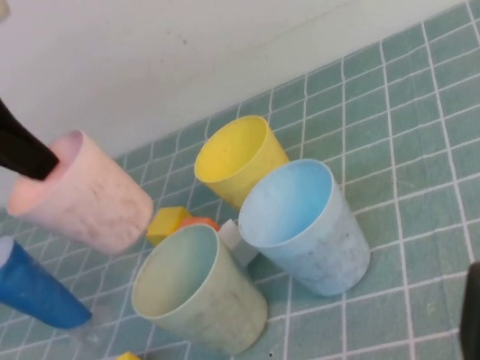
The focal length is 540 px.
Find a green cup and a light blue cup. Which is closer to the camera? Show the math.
Green cup: at (226, 317), depth ≈ 39.8 cm
Light blue cup: at (295, 217), depth ≈ 44.0 cm
Comparison: 39.8 < 44.0
Answer: green cup
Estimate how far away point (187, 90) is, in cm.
71.2
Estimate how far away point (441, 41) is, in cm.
57.5
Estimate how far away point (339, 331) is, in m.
0.402
